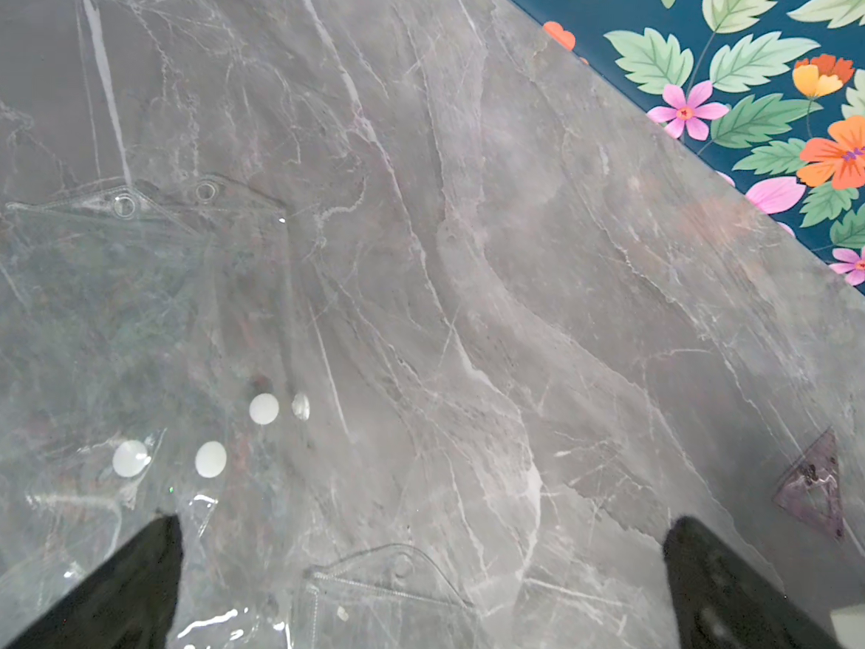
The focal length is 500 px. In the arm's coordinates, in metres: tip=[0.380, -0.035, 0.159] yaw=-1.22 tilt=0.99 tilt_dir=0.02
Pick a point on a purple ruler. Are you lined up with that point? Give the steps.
Purple ruler: pixel (809, 488)
Spot straight below the gripper: (284, 526)
Gap right in the image ~ 0.375 m
Gap up in the image ~ 0.018 m
Image right, in the arm's axes = (cos(yaw), sin(yaw)) = (cos(-1.22), sin(-1.22)) = (0.344, -0.939)
Image up, in the arm's axes = (-sin(yaw), cos(yaw)) = (0.939, 0.344)
Move = gap right * image right + gap up * image up = 0.375 * (0.344, -0.939) + 0.018 * (0.939, 0.344) = (0.146, -0.346) m
Goal = tip + move = (0.380, -0.035) + (0.146, -0.346) = (0.526, -0.381) m
Distance to move = sqrt(0.146**2 + (-0.346)**2) = 0.376 m
Lined up (within 0.02 m)? 0.376 >= 0.02, so no
